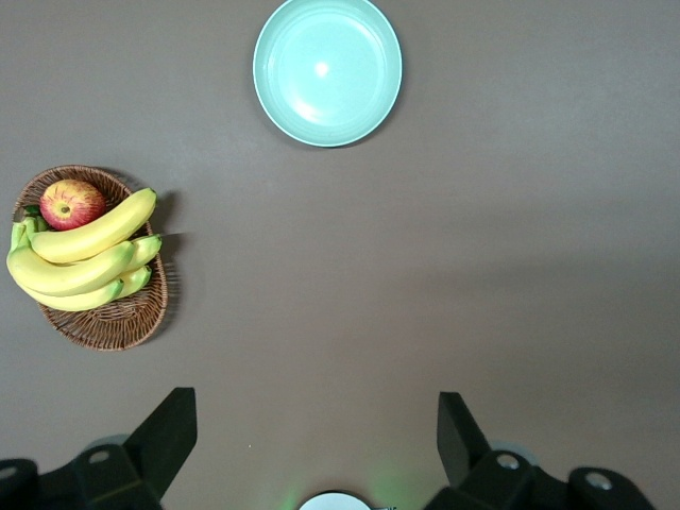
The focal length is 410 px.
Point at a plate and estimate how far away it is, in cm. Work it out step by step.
Location: (326, 61)
Opposite edges: (253, 73), (401, 73)
Apparent span = 401 - 253 = 148 px
Actual span ≈ 19.8 cm
Distance = focal length · actual span / apparent span = 410 · 19.8 / 148 = 54.9 cm
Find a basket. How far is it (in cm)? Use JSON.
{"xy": [119, 324], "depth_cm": 64.0}
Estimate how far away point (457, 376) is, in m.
0.657
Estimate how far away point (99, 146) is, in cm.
59.2
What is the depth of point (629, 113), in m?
0.574
